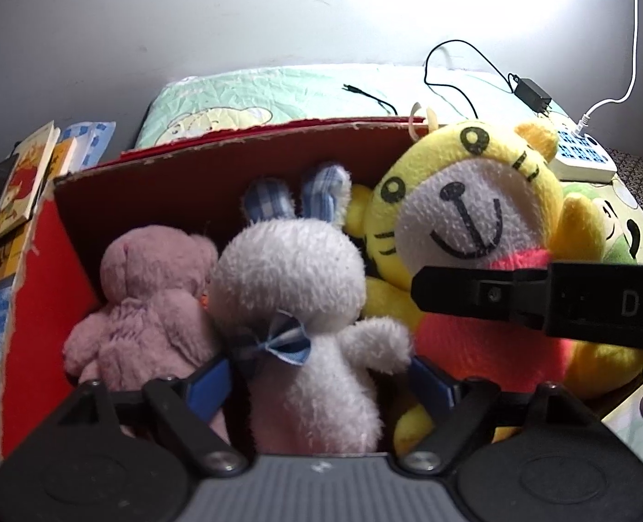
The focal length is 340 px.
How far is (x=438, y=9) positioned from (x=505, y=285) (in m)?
0.60

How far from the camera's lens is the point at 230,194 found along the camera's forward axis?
0.656ft

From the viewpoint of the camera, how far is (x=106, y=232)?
18.8cm

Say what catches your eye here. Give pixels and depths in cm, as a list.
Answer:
- pink bear (148, 294): 15.7 cm
- yellow tiger (465, 212): 14.3 cm
- red cardboard box (222, 152): 17.8 cm
- power strip (585, 152): 38.7 cm
- white rabbit (295, 285): 13.7 cm

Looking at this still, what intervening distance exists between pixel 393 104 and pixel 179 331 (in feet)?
1.43

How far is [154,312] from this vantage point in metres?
0.15

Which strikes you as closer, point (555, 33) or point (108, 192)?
point (108, 192)

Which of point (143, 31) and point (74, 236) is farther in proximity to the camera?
point (143, 31)

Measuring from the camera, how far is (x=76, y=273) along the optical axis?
0.582ft

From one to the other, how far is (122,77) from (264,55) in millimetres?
254

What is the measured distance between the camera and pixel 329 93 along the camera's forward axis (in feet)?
1.51

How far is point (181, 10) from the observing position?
1.303 feet

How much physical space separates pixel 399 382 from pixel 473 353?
0.114ft

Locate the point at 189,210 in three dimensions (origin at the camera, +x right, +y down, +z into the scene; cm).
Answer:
(-8.1, -3.2, 19.8)

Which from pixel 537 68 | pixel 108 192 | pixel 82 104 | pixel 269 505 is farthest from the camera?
pixel 537 68

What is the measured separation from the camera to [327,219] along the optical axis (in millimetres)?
192

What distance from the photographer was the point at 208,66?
0.49 metres

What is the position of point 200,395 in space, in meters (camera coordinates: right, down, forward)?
(-0.042, 0.046, 0.106)
